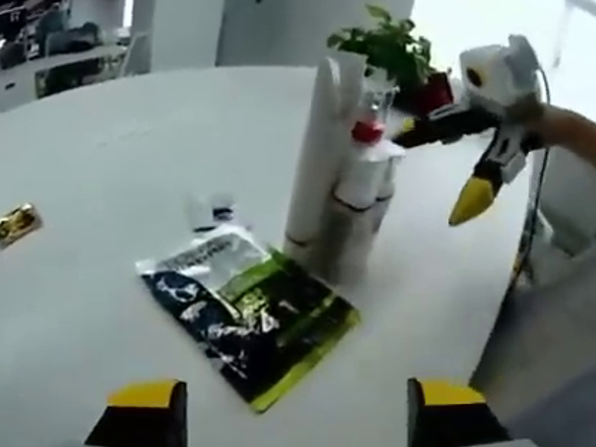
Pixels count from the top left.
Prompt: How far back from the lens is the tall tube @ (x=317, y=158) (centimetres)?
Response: 21.0 centimetres

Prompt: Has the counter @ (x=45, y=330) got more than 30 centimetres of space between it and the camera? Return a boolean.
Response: False

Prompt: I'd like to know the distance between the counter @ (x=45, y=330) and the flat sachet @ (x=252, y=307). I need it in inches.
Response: 7.0 inches

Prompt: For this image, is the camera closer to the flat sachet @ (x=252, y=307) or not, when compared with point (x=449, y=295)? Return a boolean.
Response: True

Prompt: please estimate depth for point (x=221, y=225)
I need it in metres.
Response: 0.305 metres

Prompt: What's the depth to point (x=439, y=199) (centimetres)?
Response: 45.5 centimetres

